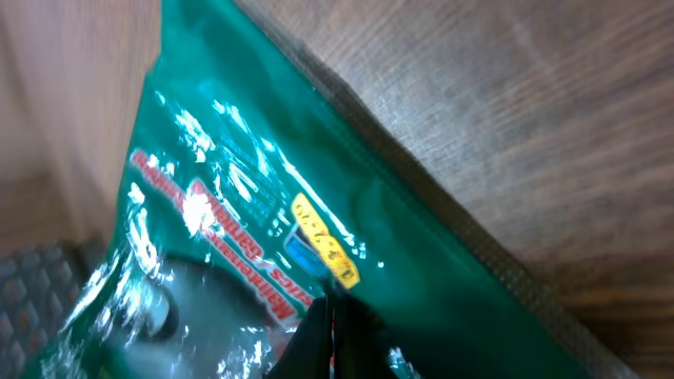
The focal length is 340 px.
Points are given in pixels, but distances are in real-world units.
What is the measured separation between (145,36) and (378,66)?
0.383 feet

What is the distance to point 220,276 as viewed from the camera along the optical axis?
118 millimetres

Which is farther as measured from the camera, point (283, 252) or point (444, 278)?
point (283, 252)

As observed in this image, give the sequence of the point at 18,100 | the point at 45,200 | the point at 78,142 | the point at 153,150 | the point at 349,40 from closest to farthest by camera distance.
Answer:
1. the point at 349,40
2. the point at 153,150
3. the point at 78,142
4. the point at 18,100
5. the point at 45,200

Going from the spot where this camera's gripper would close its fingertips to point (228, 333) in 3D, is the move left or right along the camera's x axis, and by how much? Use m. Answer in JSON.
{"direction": "left", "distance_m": 0.037}

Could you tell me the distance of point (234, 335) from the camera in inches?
4.67

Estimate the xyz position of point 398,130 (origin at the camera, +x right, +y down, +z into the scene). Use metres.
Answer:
(0.013, -0.012, 0.067)

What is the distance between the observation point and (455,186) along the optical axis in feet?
0.20

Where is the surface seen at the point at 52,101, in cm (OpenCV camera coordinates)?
(-30.2, -9.4, 36.3)

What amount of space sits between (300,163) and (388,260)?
32 mm

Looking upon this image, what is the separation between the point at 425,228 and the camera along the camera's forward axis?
0.07 meters

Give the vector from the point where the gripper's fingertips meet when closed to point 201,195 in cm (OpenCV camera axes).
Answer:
(-4.4, -3.3, 2.1)

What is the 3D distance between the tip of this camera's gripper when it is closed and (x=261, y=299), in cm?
2.6

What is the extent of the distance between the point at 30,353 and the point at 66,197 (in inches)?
12.26

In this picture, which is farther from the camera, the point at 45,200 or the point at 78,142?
the point at 45,200

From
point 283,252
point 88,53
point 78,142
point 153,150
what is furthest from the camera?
point 78,142

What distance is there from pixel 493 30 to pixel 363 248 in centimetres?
5.1

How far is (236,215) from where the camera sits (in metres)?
0.11

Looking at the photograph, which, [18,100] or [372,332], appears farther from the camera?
[18,100]

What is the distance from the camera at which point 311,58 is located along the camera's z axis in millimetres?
78

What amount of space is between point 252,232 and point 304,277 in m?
0.02

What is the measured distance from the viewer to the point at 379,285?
79mm

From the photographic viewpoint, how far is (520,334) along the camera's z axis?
0.205ft

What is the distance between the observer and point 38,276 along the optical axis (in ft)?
1.37

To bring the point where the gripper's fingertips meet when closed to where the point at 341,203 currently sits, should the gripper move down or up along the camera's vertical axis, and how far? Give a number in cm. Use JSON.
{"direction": "up", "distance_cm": 3.1}

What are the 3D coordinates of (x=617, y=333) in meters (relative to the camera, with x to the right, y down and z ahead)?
(0.043, 0.022, 0.051)

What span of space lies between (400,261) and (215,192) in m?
0.07
